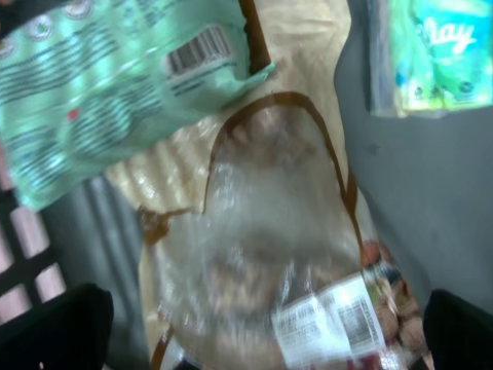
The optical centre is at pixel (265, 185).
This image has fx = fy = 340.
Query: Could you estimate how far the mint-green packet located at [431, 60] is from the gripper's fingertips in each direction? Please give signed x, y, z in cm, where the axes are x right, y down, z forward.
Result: (7.4, -8.9, 4.9)
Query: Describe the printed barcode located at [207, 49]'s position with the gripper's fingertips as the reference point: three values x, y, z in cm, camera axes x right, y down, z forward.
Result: (-2.1, -8.5, 3.0)
